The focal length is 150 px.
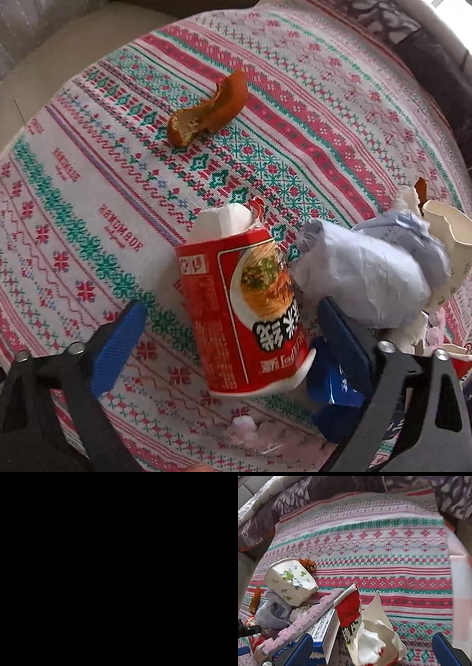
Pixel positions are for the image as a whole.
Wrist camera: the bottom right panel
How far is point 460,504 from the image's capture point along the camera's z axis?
26.3cm

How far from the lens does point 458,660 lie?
56 mm

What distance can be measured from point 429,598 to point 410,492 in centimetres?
30.4

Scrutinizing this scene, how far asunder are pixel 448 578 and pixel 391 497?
0.248 m

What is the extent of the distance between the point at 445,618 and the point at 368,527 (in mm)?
213

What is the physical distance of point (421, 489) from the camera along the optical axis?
315 mm

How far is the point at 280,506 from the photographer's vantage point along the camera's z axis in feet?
1.823

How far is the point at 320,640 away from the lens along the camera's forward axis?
15.6cm

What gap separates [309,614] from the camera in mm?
192

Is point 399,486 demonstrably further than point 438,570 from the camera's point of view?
Yes

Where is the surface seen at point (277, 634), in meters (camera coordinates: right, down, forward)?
(-0.175, 0.128, 0.265)

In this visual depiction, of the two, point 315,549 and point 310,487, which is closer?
point 315,549

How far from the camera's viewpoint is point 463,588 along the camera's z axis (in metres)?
0.156

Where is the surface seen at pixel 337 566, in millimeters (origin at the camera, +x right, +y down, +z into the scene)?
(-32, -9, 270)

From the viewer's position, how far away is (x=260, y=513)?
68.3 centimetres

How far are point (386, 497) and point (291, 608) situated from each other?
32.7cm

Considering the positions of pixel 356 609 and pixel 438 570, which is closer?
pixel 356 609
